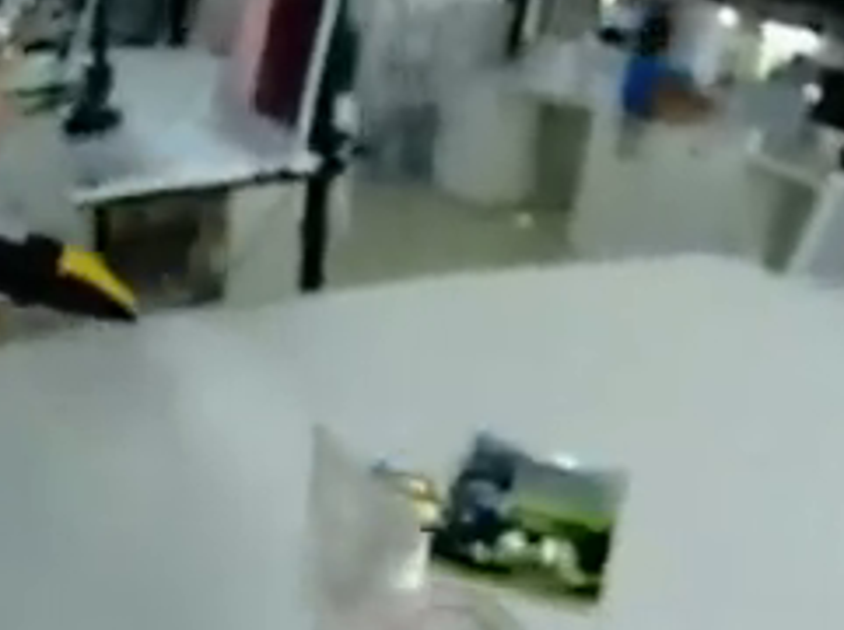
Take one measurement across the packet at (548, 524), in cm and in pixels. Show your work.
True size ≈ 11.7 cm
Edge pixels: (444, 495), (612, 543)
Size in pixels = sqrt((612 - 444)^2 + (543 - 495)^2) = 175 px
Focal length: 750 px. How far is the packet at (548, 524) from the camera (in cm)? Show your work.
Depth = focal length * true size / size in pixels = 750 * 11.7 / 175 = 50.1 cm
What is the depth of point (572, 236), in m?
3.259
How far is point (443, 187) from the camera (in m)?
4.002
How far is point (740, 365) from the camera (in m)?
0.792
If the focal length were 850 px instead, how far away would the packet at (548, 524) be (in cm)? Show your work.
Depth = focal length * true size / size in pixels = 850 * 11.7 / 175 = 56.8 cm
